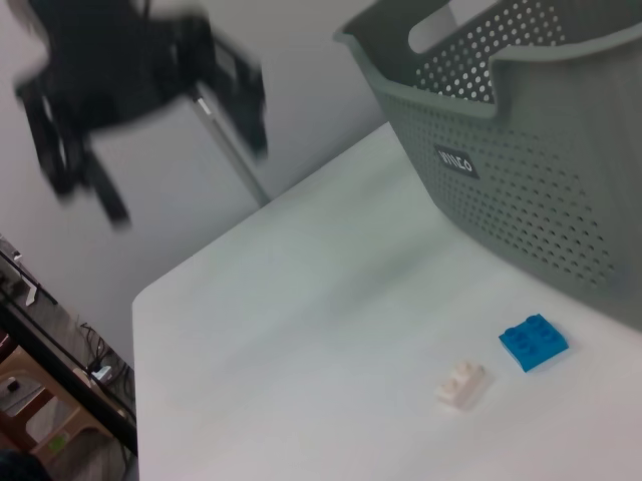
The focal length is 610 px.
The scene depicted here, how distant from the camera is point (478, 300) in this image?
1.498ft

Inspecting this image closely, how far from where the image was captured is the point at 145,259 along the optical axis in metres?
0.841

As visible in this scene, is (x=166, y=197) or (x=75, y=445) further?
(x=75, y=445)

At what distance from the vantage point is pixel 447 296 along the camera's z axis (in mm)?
478

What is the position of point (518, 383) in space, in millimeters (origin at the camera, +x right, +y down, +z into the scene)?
(119, 87, 380)

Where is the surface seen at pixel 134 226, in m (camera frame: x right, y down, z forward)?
(-0.258, -0.023, 0.818)

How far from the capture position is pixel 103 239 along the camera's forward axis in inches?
32.07

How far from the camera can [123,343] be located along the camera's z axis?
88.4cm

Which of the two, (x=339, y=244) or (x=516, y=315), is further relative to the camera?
(x=339, y=244)

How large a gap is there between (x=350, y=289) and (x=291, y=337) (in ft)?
0.227

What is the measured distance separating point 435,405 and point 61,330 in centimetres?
281.3

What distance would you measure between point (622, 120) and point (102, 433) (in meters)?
2.031

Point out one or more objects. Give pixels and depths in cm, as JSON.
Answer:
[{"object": "bin", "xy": [522, 151], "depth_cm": 32.3}, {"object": "blue block", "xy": [532, 342], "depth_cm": 38.5}]

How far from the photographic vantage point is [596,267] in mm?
338

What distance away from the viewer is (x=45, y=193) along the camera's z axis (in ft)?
2.530

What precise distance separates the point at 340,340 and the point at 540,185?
232 millimetres

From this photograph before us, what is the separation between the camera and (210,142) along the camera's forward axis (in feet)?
2.633

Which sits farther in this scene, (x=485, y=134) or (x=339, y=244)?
(x=339, y=244)
